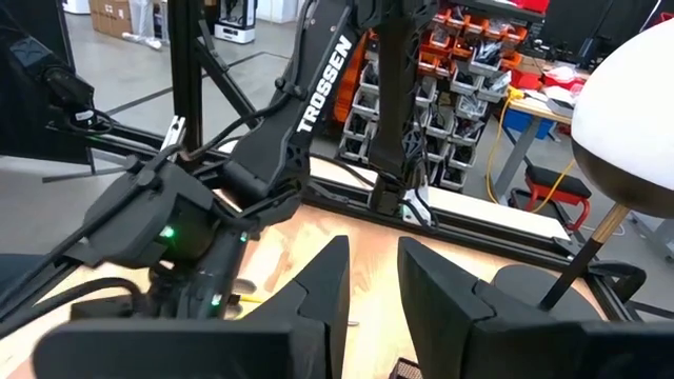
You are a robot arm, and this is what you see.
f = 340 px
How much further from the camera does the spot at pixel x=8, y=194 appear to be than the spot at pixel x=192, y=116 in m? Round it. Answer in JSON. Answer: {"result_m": 1.06}
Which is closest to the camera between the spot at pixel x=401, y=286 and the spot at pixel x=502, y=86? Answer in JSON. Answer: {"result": "spot at pixel x=401, y=286"}
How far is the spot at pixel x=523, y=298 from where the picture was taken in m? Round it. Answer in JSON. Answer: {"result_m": 0.46}
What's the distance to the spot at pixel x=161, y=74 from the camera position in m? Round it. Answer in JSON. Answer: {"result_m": 3.38}
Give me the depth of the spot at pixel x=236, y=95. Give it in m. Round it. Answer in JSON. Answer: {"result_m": 0.52}
